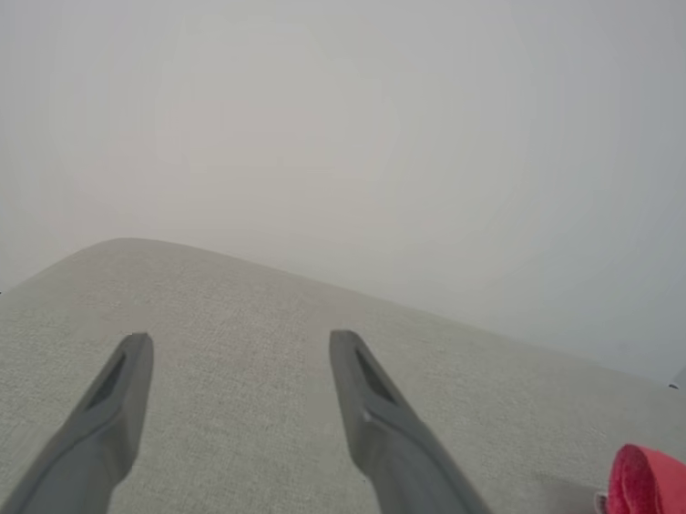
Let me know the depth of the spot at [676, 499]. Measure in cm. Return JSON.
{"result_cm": 24}
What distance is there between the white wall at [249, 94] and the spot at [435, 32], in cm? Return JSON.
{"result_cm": 24}
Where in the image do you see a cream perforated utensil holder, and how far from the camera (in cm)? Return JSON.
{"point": null, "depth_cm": null}
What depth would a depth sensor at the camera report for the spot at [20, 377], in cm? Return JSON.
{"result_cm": 26}
